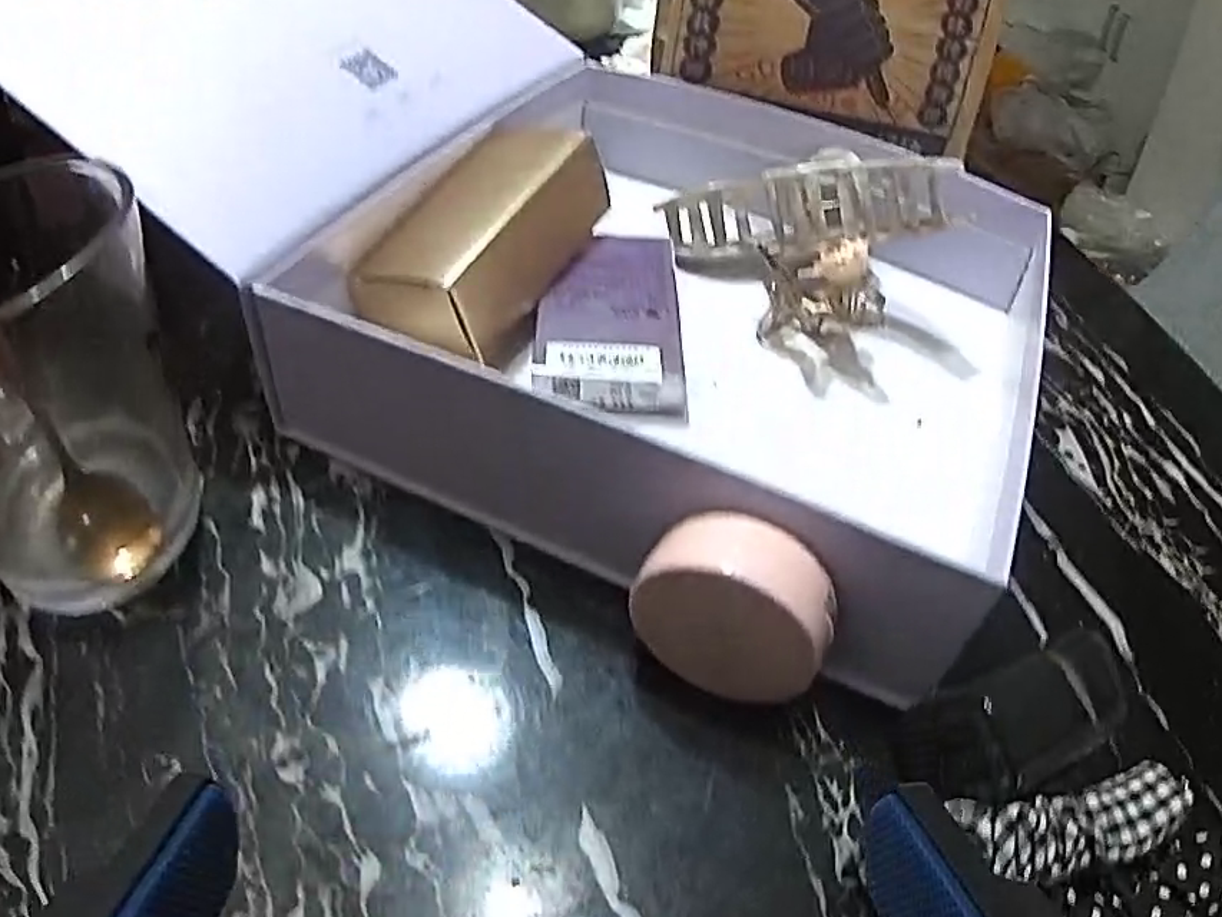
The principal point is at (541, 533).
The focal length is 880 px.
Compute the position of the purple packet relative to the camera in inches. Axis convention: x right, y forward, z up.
[0.9, 11.5, 2.9]
